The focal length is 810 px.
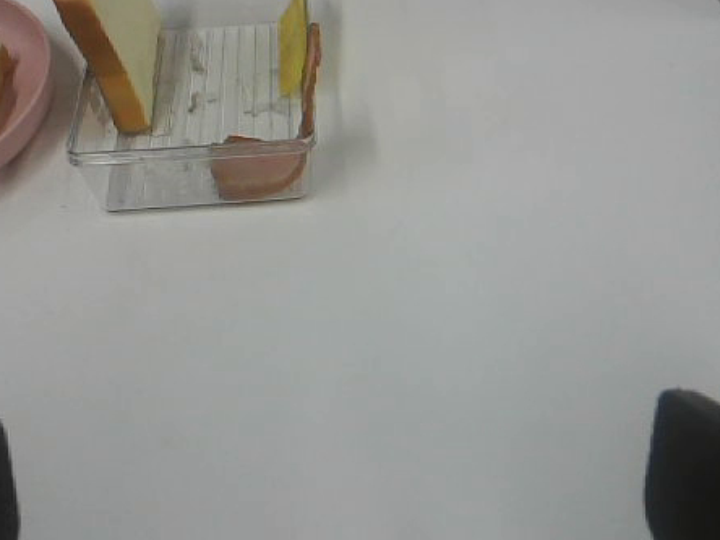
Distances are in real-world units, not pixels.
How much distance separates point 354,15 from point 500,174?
0.179 m

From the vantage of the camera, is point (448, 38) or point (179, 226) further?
point (448, 38)

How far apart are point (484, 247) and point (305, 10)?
0.183m

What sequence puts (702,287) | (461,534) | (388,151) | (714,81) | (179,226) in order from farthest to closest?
1. (714,81)
2. (388,151)
3. (179,226)
4. (702,287)
5. (461,534)

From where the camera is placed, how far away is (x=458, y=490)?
1.141ft

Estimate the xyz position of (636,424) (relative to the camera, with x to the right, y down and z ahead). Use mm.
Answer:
(121, 67, 366)

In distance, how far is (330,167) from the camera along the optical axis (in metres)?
0.471

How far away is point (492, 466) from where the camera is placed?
354 millimetres

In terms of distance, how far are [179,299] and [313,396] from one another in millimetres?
91

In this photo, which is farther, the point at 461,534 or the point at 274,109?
the point at 274,109

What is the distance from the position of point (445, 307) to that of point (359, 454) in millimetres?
90

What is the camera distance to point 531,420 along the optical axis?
36.8cm

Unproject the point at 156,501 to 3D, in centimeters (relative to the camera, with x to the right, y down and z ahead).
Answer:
(-8.7, 9.9, 34.6)

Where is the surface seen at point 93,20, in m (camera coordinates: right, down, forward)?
(-0.144, -0.134, 0.428)

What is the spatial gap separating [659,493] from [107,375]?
0.312m

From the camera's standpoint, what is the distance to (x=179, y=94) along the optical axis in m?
0.515

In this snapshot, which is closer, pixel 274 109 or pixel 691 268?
pixel 691 268

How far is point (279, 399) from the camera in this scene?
0.376 m

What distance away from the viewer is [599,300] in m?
0.408

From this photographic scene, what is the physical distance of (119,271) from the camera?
16.74 inches

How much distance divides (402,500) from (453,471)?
0.025 meters

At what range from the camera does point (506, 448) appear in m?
0.360

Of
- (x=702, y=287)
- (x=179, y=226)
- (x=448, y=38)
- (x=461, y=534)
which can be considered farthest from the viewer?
(x=448, y=38)
